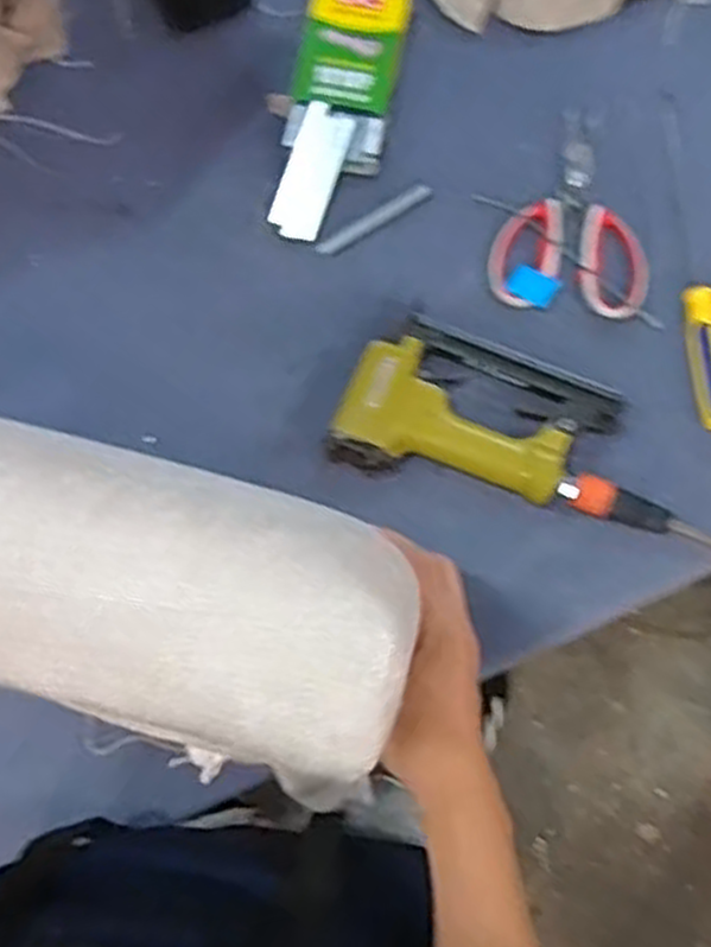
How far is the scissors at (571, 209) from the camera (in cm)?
75.6
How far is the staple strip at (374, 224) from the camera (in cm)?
76.3
